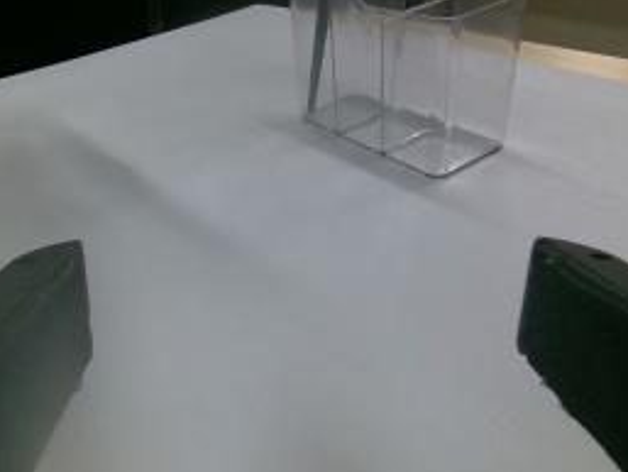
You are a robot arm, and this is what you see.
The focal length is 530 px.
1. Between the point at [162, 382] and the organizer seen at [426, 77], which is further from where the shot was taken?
the organizer seen at [426, 77]
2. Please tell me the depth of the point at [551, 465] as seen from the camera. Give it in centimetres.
16.1 centimetres
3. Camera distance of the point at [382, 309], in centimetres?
21.8 centimetres
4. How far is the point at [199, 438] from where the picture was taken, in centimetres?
17.4 centimetres
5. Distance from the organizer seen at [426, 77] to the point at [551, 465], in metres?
0.179 metres
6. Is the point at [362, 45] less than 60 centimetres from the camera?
yep
